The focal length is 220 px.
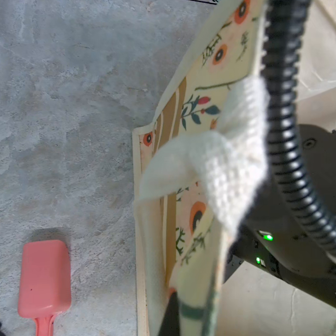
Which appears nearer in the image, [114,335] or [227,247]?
[227,247]

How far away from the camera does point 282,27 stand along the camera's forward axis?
5.1cm

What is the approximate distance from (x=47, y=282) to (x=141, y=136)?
215mm

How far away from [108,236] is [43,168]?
0.126 metres

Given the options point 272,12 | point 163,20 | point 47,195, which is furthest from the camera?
point 163,20

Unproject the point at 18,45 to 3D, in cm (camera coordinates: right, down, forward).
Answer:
(-23.4, -17.9, 36.6)

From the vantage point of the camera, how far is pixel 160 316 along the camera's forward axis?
4.05 inches

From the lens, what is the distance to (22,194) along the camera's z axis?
11.83 inches

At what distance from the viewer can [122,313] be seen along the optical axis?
10.92 inches

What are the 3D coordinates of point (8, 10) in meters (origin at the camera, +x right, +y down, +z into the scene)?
(-0.258, -0.240, 0.383)

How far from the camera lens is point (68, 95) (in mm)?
356

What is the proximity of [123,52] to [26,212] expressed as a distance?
288mm

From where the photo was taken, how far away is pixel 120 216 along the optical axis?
0.314 metres

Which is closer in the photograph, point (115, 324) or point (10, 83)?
point (115, 324)

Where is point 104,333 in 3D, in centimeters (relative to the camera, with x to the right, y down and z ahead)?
(-7.8, 19.0, 26.8)

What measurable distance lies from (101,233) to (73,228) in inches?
1.44

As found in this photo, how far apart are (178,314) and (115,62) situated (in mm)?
396

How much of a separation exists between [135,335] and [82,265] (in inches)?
4.21

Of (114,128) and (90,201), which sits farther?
(114,128)

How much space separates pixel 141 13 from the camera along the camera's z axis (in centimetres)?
43.9

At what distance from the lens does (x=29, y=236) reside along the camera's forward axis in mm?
287

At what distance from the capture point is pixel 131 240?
12.06 inches

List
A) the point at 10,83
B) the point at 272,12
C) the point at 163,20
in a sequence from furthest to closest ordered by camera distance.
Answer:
1. the point at 163,20
2. the point at 10,83
3. the point at 272,12
